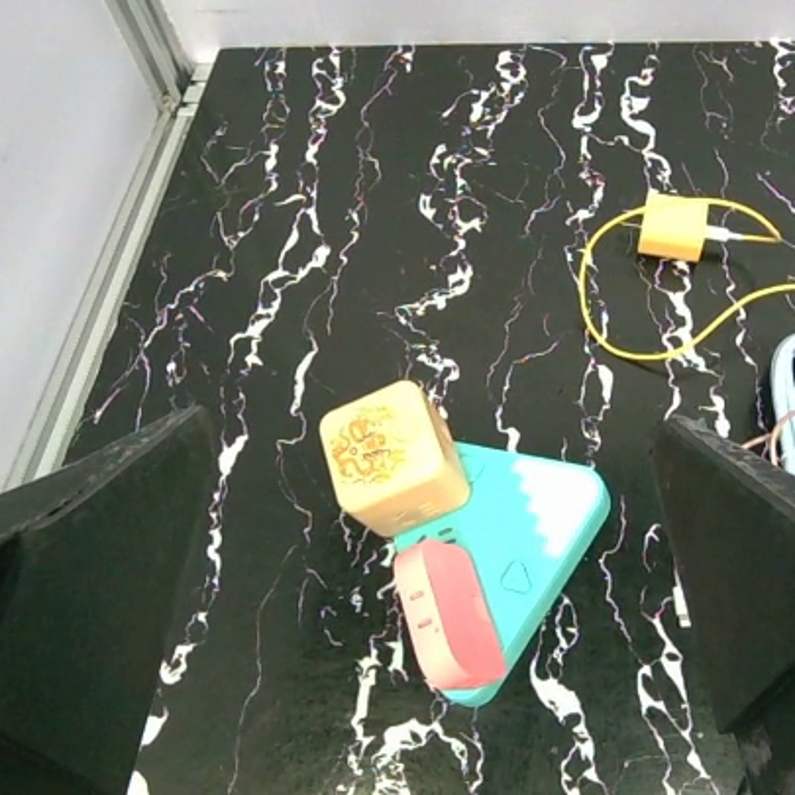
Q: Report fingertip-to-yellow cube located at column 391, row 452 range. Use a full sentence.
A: The separation between the fingertips and the yellow cube located at column 391, row 452 measures 23.0cm.
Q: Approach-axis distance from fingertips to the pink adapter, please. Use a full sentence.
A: For the fingertips to be even with the pink adapter, the arm must advance 2.8cm.
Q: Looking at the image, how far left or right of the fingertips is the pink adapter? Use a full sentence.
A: The side offset from the fingertips to the pink adapter works out to 0.7cm right.
